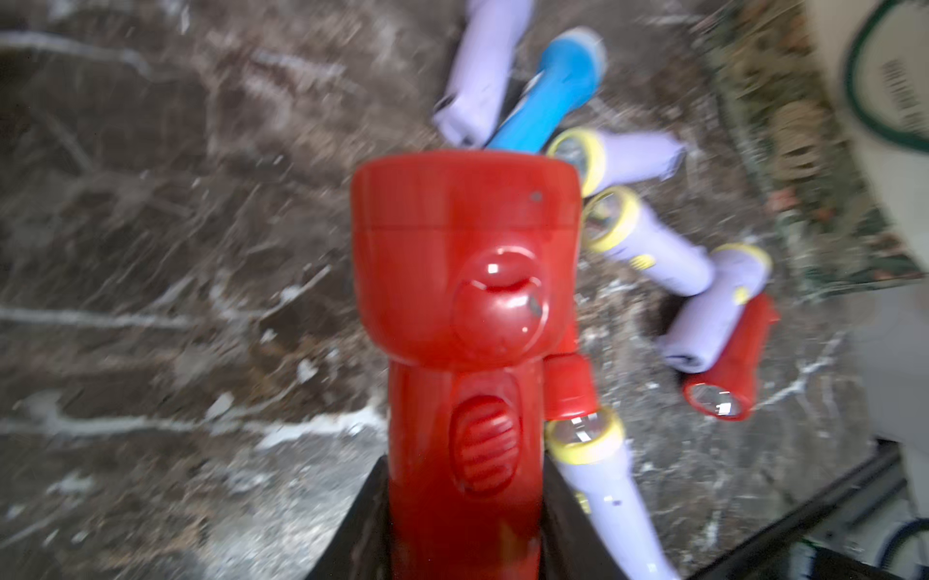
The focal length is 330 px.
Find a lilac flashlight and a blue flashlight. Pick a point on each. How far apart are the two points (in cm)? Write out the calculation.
Lilac flashlight: at (466, 115), depth: about 19.5 cm
Blue flashlight: at (572, 65), depth: about 22.4 cm
Gap across the image: about 8.8 cm
Depth gap = 22.4 - 19.5 = 2.9 cm
Distance = sqrt(gap across the image^2 + depth gap^2) = sqrt(8.8^2 + 2.9^2) = 9.3 cm
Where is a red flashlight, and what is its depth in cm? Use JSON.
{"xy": [721, 389], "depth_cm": 25.4}
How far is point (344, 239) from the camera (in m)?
0.188
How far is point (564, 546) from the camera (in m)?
0.065
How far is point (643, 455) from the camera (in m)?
0.257
